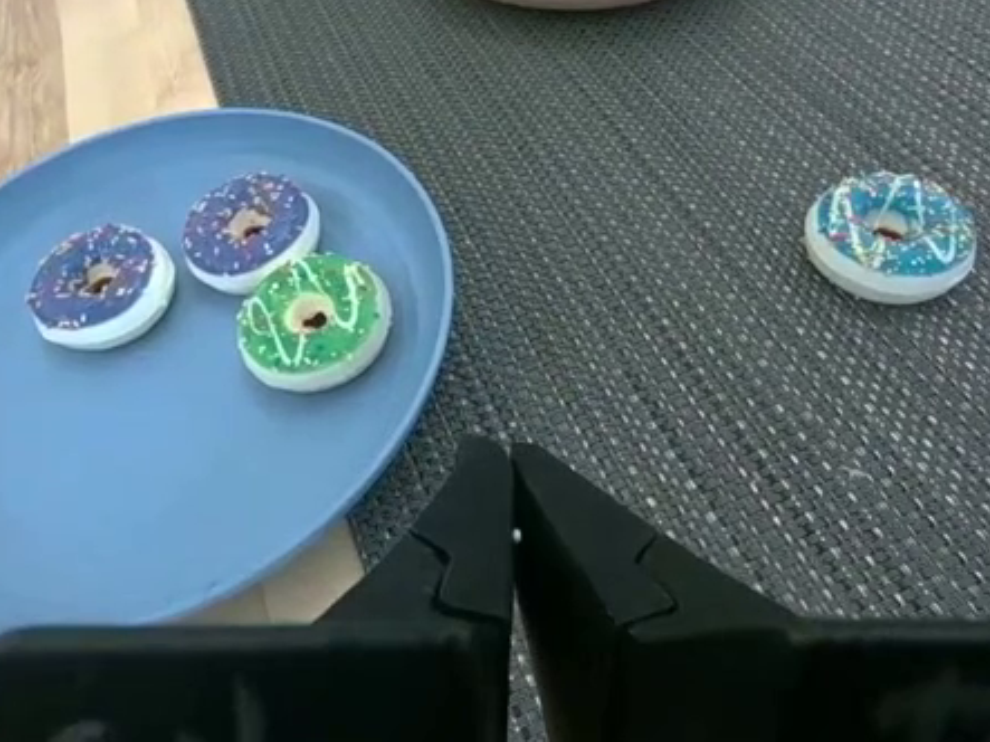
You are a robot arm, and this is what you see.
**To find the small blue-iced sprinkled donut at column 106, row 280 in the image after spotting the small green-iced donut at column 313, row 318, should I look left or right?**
left

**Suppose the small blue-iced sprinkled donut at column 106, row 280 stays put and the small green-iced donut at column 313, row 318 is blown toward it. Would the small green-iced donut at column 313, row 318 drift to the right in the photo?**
no

